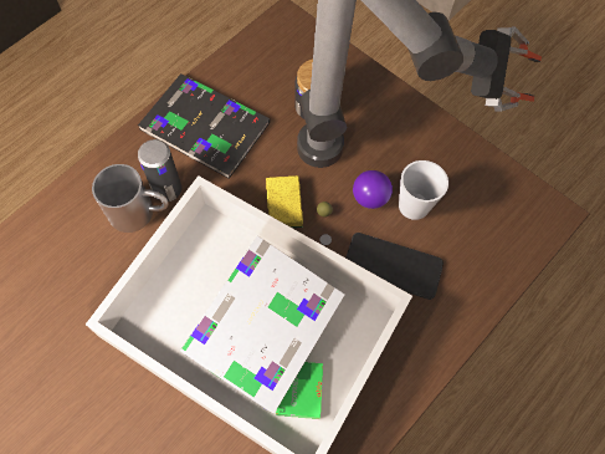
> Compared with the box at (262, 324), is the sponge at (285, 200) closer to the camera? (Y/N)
N
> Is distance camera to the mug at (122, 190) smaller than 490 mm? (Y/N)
N
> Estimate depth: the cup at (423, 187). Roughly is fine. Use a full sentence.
Seen from the camera, the cup at (423, 187) lies at a depth of 1102 mm.
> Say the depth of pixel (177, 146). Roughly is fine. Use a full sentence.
The camera sees pixel (177, 146) at a depth of 1138 mm.
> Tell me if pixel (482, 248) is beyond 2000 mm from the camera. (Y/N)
N
